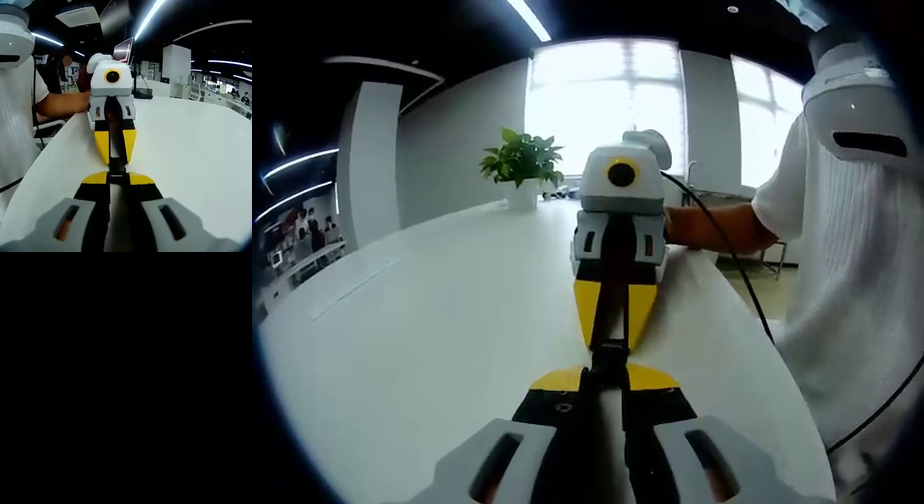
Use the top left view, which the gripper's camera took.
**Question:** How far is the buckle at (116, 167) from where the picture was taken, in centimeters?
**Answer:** I'd estimate 13.9 cm.

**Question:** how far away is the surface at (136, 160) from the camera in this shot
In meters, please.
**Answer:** That's 0.160 m.

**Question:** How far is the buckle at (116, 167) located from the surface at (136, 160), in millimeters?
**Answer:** Somewhere around 35 mm.

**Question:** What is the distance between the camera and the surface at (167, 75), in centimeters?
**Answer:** It's roughly 429.4 cm from the lens.

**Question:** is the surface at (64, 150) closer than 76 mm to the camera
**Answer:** no

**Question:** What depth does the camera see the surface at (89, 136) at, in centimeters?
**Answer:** Approximately 21.3 cm.

